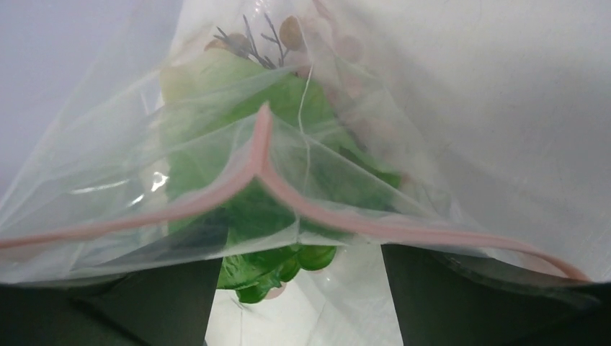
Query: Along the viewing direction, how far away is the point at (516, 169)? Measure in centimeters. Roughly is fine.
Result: Looks like 14 cm.
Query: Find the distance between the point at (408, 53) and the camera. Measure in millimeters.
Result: It's roughly 182 mm from the lens.
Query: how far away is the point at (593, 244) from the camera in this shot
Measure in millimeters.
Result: It's 115 mm away.
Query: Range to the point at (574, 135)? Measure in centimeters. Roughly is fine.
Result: It's 12 cm away.
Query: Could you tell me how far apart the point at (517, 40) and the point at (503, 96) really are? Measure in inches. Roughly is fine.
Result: The distance is about 1 in.
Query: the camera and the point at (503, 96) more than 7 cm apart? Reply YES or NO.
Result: YES
